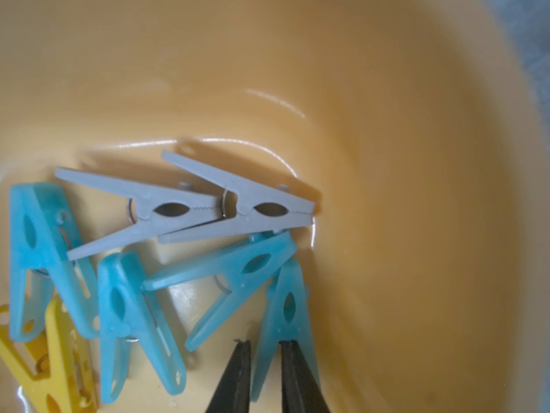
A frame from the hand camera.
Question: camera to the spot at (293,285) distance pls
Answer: 3.3 in

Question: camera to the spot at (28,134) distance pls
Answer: 3.2 in

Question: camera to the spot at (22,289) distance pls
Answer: 3.0 in

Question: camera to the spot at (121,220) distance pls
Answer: 3.4 in

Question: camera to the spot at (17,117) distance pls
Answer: 3.1 in

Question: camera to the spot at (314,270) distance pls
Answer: 3.7 in

